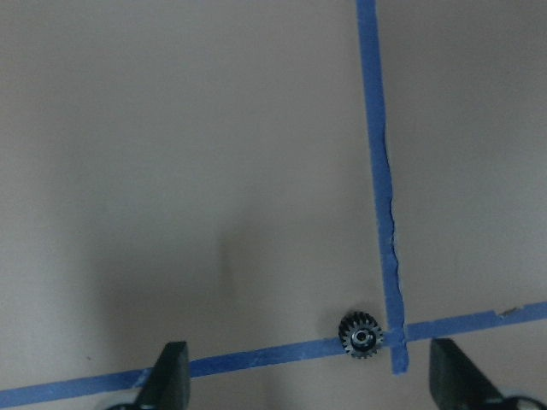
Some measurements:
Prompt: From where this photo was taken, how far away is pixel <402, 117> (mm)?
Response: 203

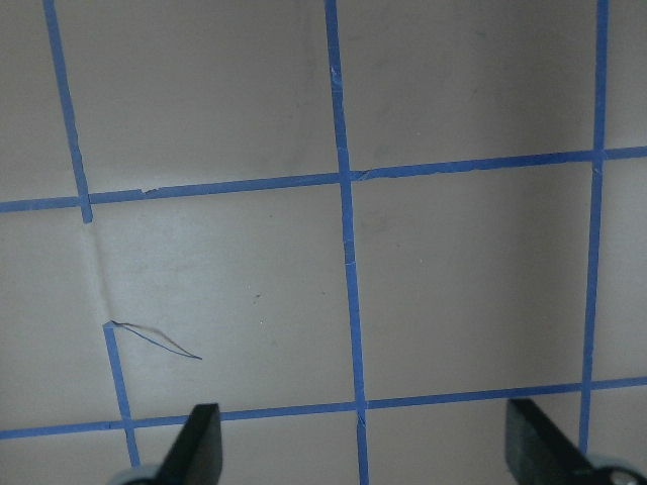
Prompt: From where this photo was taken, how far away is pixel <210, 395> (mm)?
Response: 492

